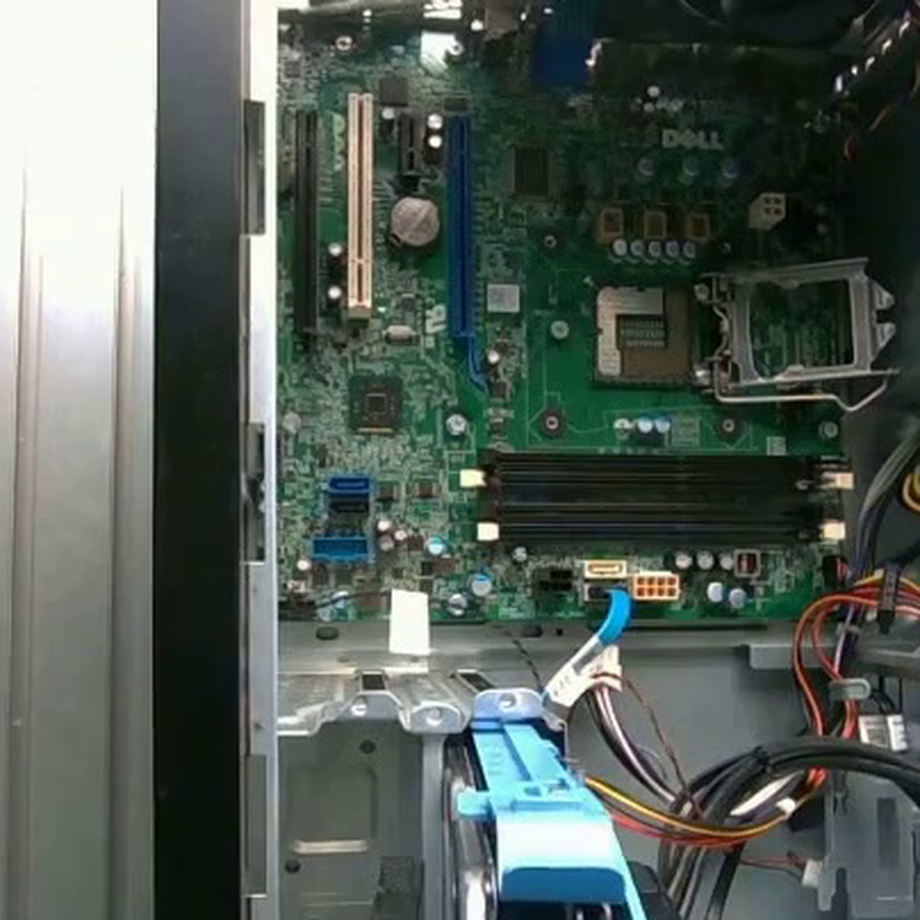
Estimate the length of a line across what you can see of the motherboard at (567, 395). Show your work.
Actual size: about 22.1 cm
Opposite edges: (565, 617), (571, 86)
Apparent size = sqrt((571 - 565)^2 + (617 - 86)^2) = 531 px
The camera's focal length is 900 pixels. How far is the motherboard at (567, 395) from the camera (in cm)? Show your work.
Depth = focal length * actual size / apparent size = 900 * 22.1 / 531 = 37.5 cm
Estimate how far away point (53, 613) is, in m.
0.368
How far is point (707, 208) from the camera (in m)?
0.377
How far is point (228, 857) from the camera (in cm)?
19.9
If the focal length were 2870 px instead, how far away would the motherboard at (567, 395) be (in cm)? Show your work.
Depth = focal length * actual size / apparent size = 2870 * 22.1 / 531 = 119.4 cm
